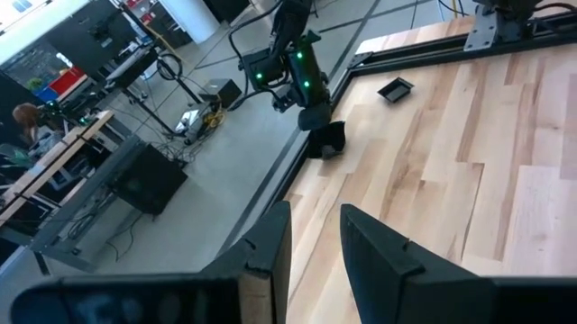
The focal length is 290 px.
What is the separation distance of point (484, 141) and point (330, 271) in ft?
1.09

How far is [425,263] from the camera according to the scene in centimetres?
6.4

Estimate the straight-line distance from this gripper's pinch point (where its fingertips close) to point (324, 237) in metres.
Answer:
0.43

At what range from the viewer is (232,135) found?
294.9 centimetres

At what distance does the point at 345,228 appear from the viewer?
95 millimetres

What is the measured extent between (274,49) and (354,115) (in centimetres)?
27.3

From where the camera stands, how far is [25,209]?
2.35 meters

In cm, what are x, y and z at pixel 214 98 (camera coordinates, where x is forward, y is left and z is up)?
(342.2, 90.3, 77.8)

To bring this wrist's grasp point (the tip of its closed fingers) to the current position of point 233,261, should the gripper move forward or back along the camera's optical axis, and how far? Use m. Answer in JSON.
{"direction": "back", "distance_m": 0.046}

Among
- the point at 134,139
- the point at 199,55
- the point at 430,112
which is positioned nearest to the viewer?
the point at 430,112

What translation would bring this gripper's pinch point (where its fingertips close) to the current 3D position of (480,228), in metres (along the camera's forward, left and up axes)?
(0.289, -0.251, -0.068)

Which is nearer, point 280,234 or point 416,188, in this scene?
point 280,234

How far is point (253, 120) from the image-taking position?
2.92 m

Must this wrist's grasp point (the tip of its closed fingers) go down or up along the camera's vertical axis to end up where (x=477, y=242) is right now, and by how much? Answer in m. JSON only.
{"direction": "down", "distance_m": 0.086}

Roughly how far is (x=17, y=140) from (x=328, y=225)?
12.621ft

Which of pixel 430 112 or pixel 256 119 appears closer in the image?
pixel 430 112

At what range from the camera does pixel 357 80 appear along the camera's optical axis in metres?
0.79

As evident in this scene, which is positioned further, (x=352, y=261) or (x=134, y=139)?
(x=134, y=139)

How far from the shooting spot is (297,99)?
59.7 cm

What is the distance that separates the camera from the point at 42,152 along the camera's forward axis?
8.495ft

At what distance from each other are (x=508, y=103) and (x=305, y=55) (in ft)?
1.19

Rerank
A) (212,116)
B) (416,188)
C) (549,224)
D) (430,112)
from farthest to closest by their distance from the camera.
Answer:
(212,116)
(430,112)
(416,188)
(549,224)

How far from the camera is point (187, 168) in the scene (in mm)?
2997

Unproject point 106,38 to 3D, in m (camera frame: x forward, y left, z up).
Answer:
(2.749, 1.753, 1.206)

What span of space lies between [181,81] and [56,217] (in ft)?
6.03

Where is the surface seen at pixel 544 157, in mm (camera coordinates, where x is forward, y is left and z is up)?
(413, -363, 10)

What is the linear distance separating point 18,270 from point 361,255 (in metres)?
4.91
